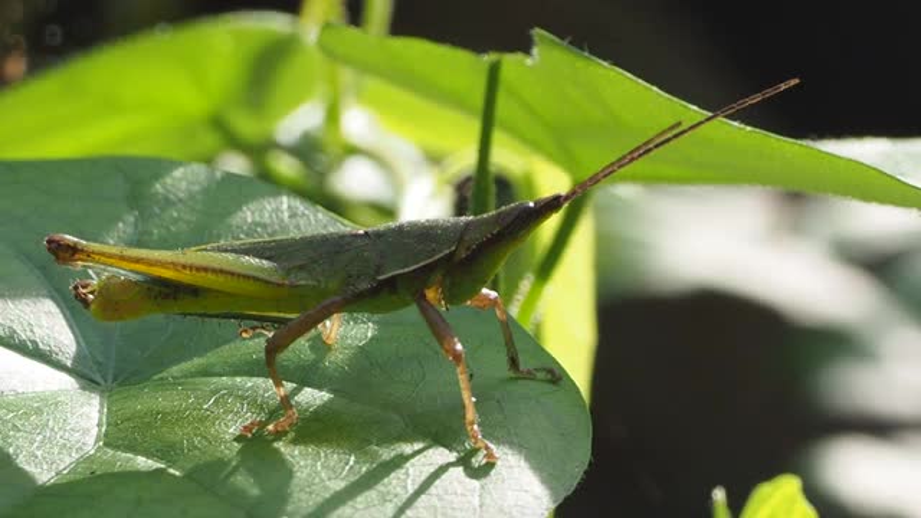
<question>Give me the depth of the green grasshopper @ 344,275.</question>
<answer>12.8 centimetres.</answer>
<question>Guess the length of the green grasshopper @ 344,275.</question>
<answer>4.5 centimetres.</answer>
